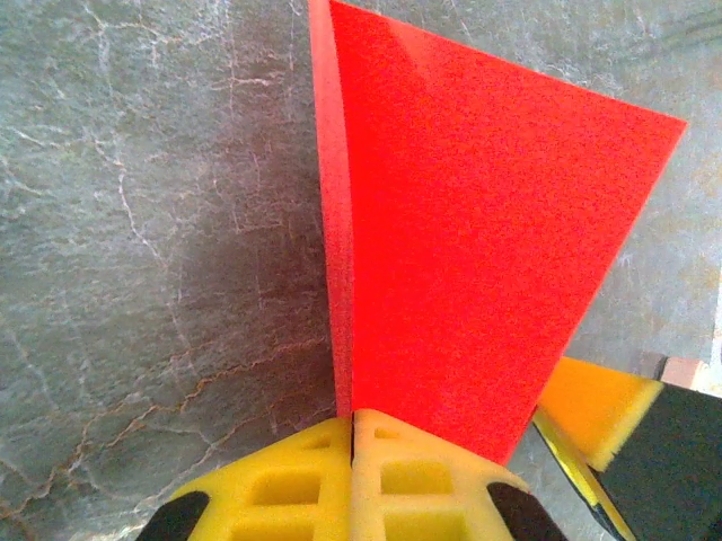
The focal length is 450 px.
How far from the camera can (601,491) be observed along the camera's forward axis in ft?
0.444

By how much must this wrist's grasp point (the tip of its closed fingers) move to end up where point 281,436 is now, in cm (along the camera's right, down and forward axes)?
(-2.1, 0.9, 2.3)

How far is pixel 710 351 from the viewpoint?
1.720ft

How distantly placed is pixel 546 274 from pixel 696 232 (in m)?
0.386

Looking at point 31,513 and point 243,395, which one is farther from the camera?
point 243,395

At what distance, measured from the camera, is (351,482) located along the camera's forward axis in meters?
0.064

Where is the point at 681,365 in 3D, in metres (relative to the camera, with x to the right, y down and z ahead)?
(0.273, 0.079, 0.367)

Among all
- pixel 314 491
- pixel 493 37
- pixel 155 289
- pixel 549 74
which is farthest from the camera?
pixel 549 74

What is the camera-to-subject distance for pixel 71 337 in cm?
8.3

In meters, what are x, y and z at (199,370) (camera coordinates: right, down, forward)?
(-0.036, 0.022, 0.101)

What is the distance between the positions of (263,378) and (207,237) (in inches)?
1.51

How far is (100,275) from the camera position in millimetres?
86

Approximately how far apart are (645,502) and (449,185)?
0.111 meters

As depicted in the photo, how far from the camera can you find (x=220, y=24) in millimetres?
98

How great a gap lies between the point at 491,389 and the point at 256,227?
0.099 m

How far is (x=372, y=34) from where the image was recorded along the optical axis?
120 mm

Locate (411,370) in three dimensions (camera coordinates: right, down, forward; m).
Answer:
(0.017, 0.031, 0.139)

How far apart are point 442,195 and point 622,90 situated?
20.6 centimetres

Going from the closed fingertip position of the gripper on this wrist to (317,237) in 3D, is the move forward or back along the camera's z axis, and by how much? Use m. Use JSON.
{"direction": "forward", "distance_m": 0.027}

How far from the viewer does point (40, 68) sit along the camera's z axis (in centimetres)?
7.7

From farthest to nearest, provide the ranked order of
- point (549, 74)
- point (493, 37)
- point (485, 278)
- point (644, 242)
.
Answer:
point (644, 242), point (549, 74), point (493, 37), point (485, 278)

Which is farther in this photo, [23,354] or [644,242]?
[644,242]

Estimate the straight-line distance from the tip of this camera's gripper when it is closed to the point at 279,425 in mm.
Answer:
32

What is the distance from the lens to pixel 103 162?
8.4 centimetres

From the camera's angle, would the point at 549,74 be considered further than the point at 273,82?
Yes

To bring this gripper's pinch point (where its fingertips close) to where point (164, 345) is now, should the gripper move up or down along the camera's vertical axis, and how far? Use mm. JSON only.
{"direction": "up", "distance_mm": 19}
